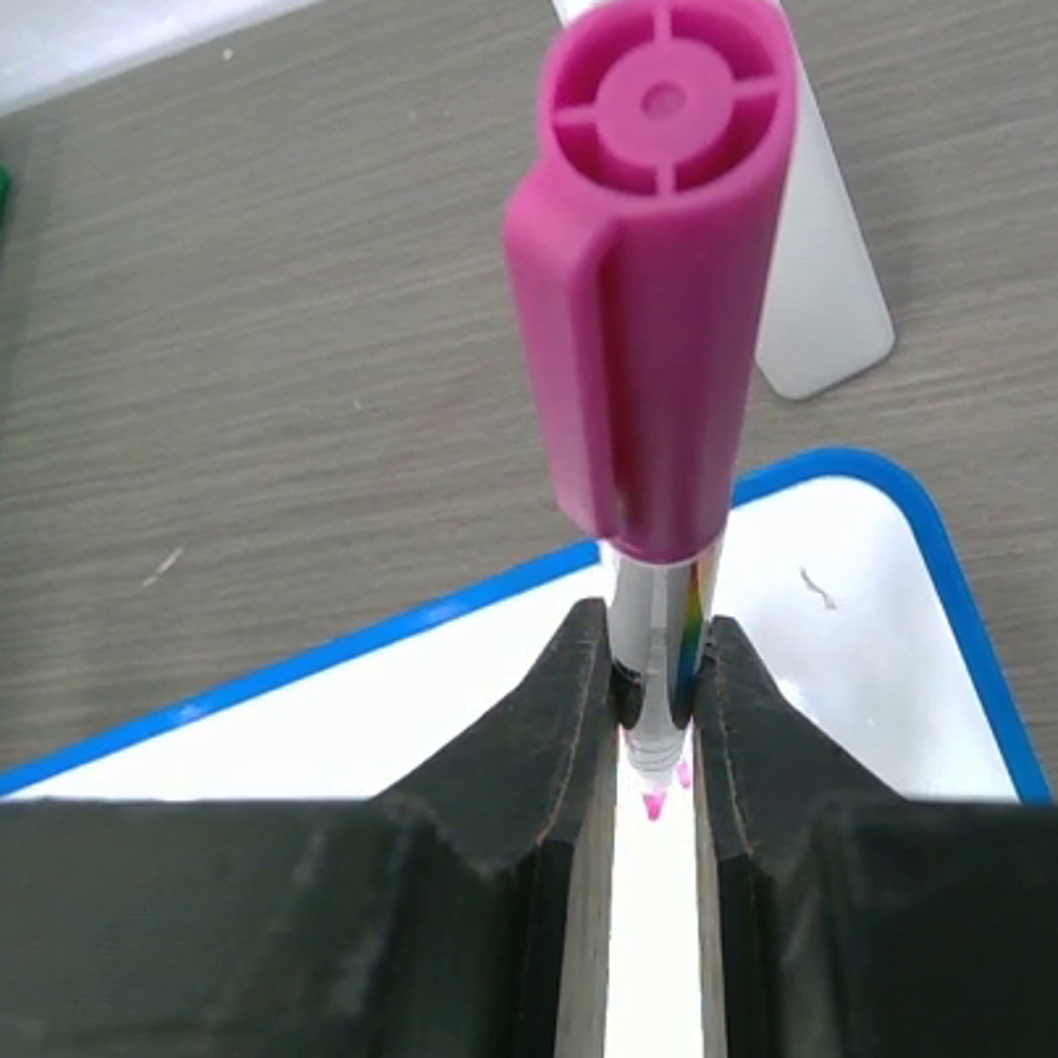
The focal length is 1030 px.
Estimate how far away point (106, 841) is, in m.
0.034
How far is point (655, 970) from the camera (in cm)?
21.7
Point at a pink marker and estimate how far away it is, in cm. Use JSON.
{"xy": [639, 224], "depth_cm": 4.7}
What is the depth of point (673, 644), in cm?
10.5
